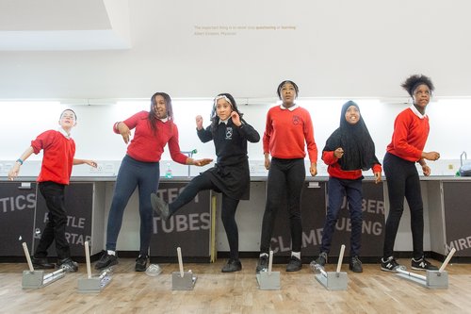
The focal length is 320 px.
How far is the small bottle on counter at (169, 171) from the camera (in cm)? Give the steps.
Opposite edges: (167, 162), (170, 178)
Physical size ≈ 17.1 cm
Size in pixels = √((170 − 167)² + (178 − 162)²) = 16 px
Depth = focal length × physical size / size in pixels = 320 × 17.1 / 16 = 342.0 cm
